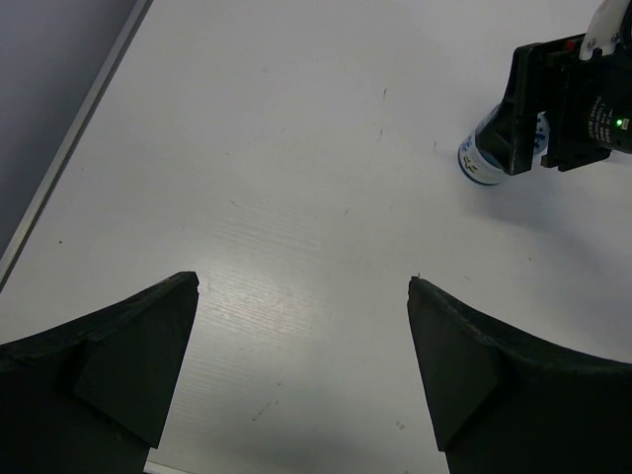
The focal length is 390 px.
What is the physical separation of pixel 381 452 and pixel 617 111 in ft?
1.071

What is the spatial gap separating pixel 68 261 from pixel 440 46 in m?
0.485

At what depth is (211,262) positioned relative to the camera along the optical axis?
0.380 metres

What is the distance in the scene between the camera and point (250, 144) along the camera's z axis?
419 millimetres

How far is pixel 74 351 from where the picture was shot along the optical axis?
0.076m

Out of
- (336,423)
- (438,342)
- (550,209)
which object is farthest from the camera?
(550,209)

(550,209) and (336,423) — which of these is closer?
(336,423)

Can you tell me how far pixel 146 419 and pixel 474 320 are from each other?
0.304 ft

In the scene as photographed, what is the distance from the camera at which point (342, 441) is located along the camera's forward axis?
0.348 meters

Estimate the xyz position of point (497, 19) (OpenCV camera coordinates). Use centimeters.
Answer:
(23.8, -29.0, 50.3)

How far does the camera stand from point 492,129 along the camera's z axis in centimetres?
36.6

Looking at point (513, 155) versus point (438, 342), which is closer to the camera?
point (438, 342)

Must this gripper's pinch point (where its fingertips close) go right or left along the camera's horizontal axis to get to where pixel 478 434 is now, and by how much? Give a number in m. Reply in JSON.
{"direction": "right", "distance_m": 0.041}

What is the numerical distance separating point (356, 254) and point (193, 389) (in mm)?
201

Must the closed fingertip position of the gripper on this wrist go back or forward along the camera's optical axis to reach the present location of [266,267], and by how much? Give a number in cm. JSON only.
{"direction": "forward", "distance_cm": 23.5}

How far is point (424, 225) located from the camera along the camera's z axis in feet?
1.355

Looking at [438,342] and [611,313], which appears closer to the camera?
[438,342]

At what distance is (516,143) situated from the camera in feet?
1.030

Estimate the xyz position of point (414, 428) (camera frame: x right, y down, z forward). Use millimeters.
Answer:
(91, 174, 357)

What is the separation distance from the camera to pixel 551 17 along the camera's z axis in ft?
1.685

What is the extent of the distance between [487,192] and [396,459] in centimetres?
29.1

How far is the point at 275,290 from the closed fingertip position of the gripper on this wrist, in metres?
0.234

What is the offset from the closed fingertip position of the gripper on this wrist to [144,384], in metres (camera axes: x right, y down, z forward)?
(-0.041, 0.023, -0.044)

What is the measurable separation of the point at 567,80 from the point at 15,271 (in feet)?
1.617

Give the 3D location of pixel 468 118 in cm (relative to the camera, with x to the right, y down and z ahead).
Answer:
(18.0, -14.5, 45.6)

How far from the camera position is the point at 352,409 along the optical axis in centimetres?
35.7

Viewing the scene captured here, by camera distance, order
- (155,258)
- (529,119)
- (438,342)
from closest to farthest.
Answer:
(438,342)
(529,119)
(155,258)
